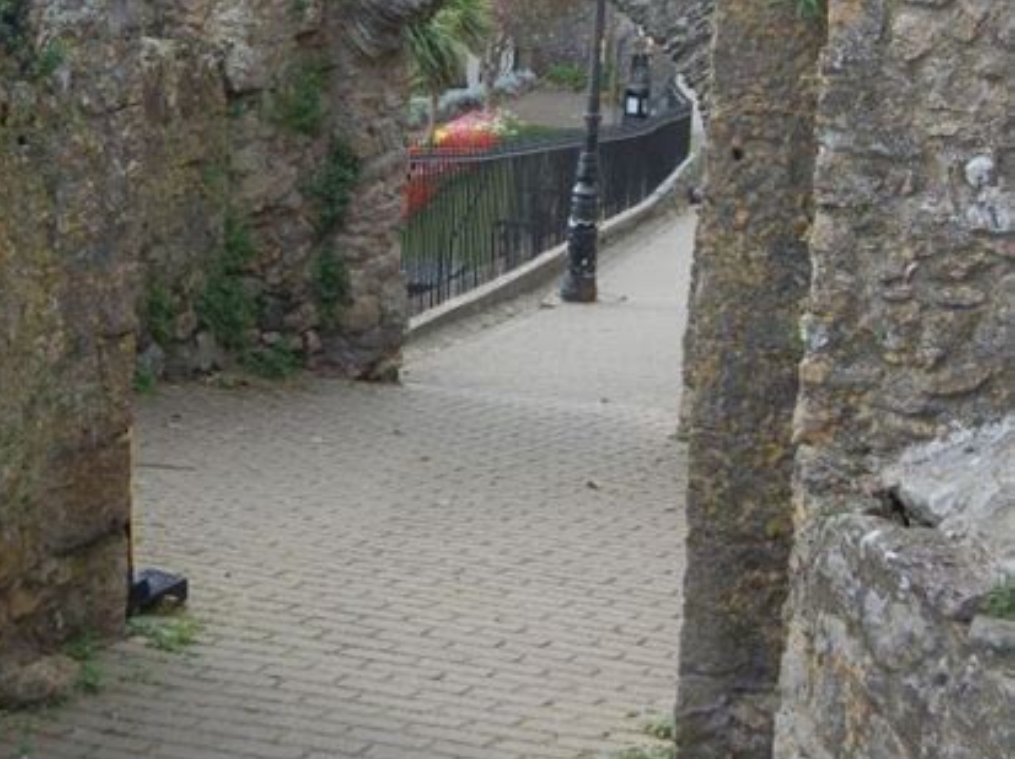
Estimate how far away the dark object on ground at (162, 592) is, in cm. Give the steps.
Edge pixels: (128, 593), (189, 593)
Actual size ≈ 22.2 cm
Size in the image = 189 - 128 = 61 px
Focal length ≈ 2290 px
Distance = focal length × actual size / size in the image = 2290 × 22.2 / 61 = 833.4 cm
